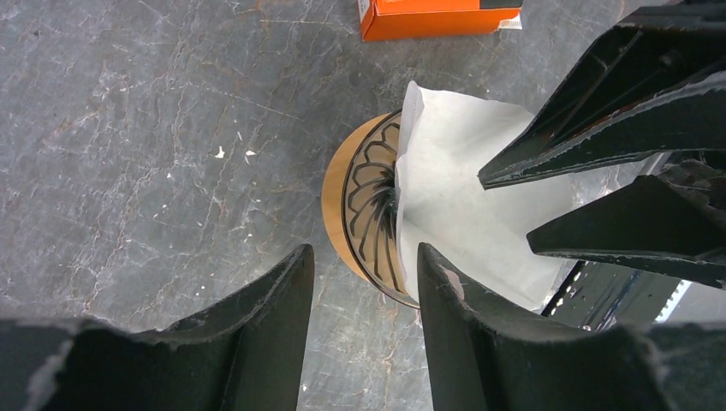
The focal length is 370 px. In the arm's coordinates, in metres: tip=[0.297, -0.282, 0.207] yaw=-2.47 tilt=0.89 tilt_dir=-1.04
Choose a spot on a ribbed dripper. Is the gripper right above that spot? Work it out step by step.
Ribbed dripper: pixel (373, 205)
Where the gripper would land: (352, 243)
Error right in the image ≈ 0.010 m
Error up in the image ≈ 0.019 m
Image right, in the arm's axes = (cos(yaw), sin(yaw)) = (cos(-2.47), sin(-2.47)) = (-0.783, -0.622)
Image up, in the arm's axes = (-sin(yaw), cos(yaw)) = (0.622, -0.783)
Move = error right · image right + error up · image up = 0.010 · (-0.783, -0.622) + 0.019 · (0.622, -0.783) = (0.004, -0.021) m
New position = tip + move = (0.297, -0.282) + (0.004, -0.021) = (0.301, -0.303) m
Distance to move = √(0.004² + (-0.021)²) = 0.021 m
Lined up (within 0.02 m)? 0.021 ≥ 0.02, so no
